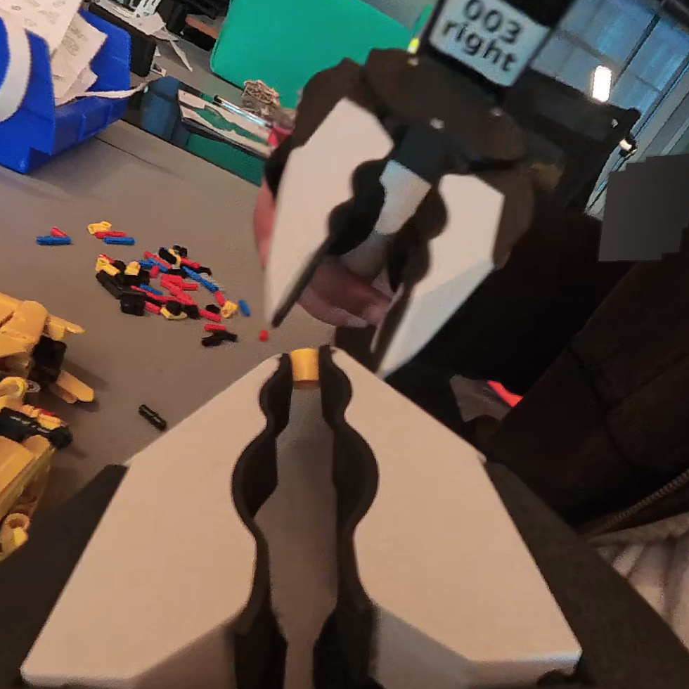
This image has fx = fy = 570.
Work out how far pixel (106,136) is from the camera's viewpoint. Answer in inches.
About 24.7 inches.
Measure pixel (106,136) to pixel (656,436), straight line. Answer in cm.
Estimated: 60.3 centimetres.
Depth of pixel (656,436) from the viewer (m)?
I'd say 0.266 metres.
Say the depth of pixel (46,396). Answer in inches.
The depth is 10.4 inches.
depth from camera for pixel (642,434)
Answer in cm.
Close to 26.9 centimetres.
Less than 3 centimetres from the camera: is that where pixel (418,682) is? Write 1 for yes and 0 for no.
0
